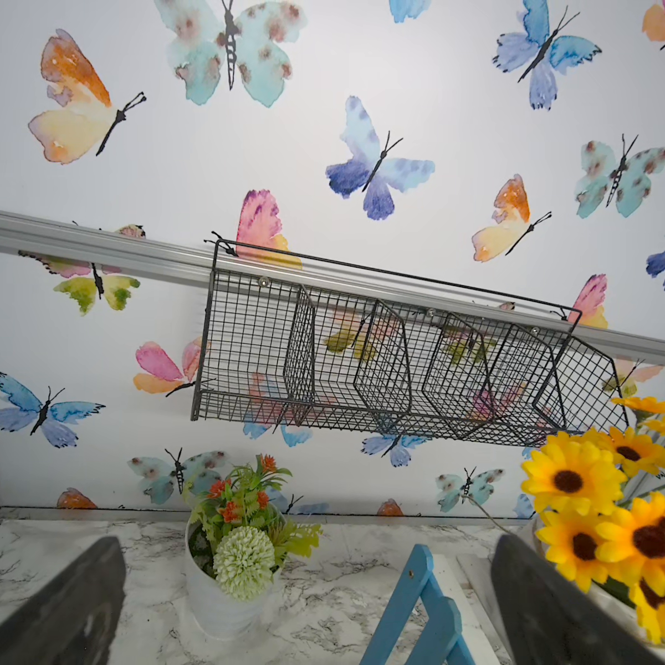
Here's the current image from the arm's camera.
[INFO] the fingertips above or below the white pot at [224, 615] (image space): above
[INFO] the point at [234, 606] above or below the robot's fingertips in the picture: below
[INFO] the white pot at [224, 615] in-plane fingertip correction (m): left: 0.089, down: 0.375
